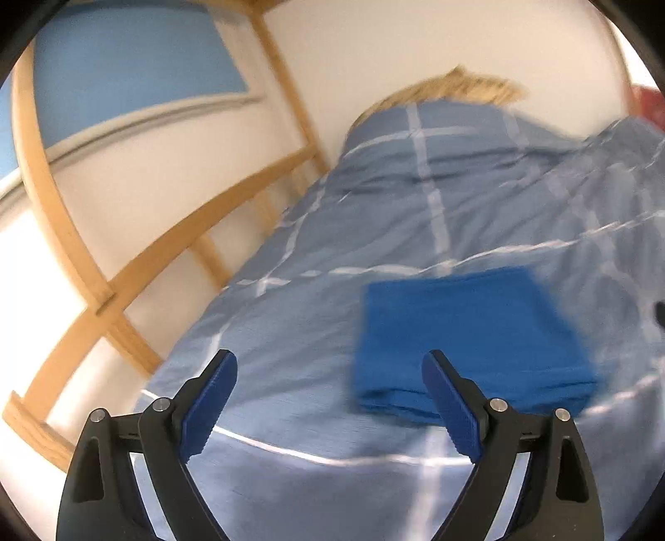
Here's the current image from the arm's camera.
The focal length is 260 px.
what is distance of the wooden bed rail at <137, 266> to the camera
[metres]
0.366 metres
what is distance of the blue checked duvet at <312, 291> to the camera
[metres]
0.395 metres
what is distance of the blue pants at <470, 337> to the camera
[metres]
0.200 metres
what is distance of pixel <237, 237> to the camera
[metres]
0.659 metres
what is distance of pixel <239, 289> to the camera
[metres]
0.474 metres
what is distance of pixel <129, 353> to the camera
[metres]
0.337 metres
